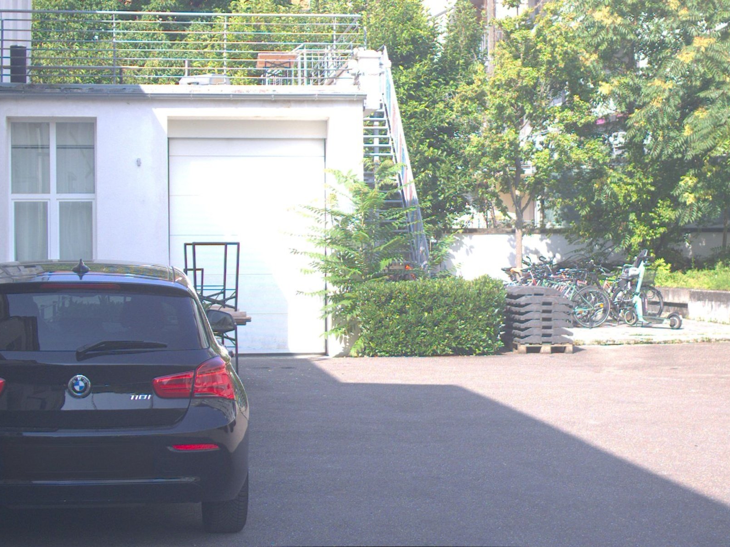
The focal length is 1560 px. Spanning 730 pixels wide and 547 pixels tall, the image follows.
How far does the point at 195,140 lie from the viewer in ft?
79.3

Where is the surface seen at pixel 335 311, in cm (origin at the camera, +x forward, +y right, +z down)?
(2450, -47, 59)

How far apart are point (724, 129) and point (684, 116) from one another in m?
1.19

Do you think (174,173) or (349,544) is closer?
(349,544)

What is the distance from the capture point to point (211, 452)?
25.1 ft

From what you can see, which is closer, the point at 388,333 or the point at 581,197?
the point at 388,333

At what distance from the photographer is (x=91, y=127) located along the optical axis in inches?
941

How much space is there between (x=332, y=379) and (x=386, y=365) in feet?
7.91

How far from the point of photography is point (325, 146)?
2445 cm

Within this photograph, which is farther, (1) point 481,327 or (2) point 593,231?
(2) point 593,231

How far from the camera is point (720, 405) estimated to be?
1505cm

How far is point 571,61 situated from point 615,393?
591 inches

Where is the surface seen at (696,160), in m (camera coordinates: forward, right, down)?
(31.56, 6.71, -2.27)

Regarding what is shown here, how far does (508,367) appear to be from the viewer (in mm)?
20270

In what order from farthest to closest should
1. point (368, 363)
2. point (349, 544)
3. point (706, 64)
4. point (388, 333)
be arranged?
1. point (706, 64)
2. point (388, 333)
3. point (368, 363)
4. point (349, 544)

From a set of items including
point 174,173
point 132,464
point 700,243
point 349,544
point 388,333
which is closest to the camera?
point 132,464

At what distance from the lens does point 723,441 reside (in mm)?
12384

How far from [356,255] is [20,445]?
53.4ft

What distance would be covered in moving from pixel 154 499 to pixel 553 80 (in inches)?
955

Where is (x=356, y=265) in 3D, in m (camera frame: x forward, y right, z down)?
(23.39, -0.13, -0.13)

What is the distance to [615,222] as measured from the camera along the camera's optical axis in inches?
1318

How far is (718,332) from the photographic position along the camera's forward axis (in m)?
25.5

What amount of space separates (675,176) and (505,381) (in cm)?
1508
